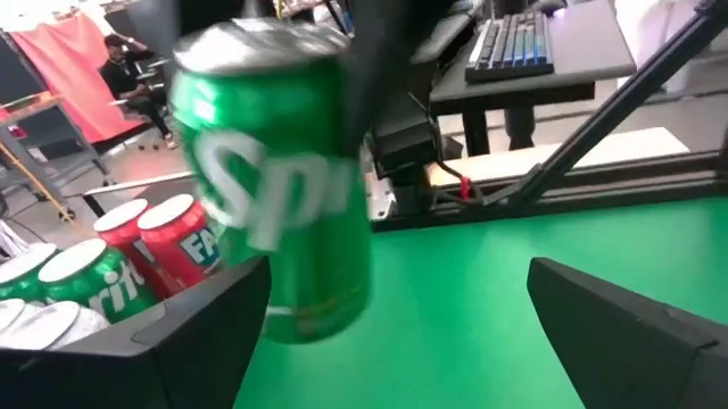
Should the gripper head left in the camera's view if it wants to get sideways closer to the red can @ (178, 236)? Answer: yes
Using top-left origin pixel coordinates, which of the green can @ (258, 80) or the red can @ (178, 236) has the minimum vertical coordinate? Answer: the green can
